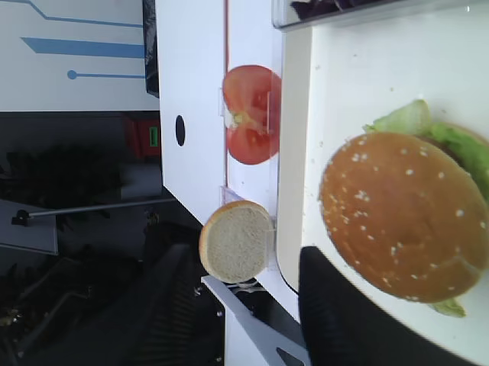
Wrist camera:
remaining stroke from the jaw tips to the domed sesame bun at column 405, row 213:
2.2 in
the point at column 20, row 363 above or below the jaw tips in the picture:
below
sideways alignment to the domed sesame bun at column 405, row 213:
2.9 in right
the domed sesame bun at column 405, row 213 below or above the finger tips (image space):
above
